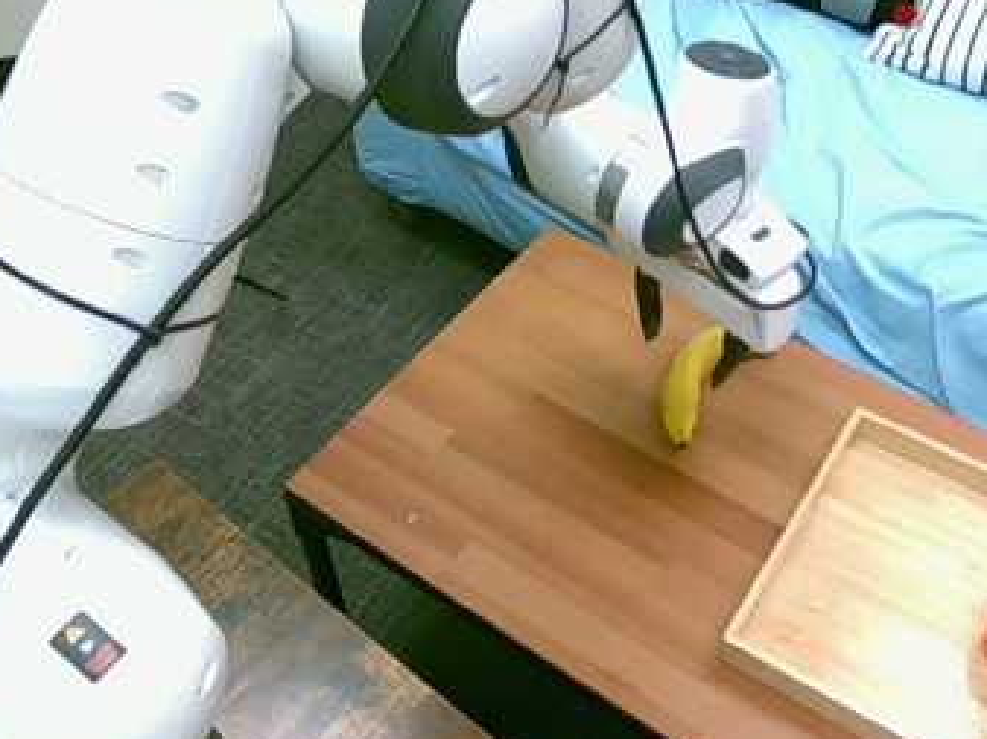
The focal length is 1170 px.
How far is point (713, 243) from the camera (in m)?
0.974
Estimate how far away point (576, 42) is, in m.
0.526
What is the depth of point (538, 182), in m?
0.928
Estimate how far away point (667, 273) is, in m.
1.077
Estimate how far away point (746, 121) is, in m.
0.897
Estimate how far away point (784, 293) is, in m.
0.989
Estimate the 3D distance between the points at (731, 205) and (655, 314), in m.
0.254
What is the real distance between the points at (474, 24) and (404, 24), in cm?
3.1
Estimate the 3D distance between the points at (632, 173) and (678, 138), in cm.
4.4
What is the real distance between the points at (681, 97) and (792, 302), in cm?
22.2
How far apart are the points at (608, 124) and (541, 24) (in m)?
0.401
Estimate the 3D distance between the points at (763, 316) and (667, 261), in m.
0.117
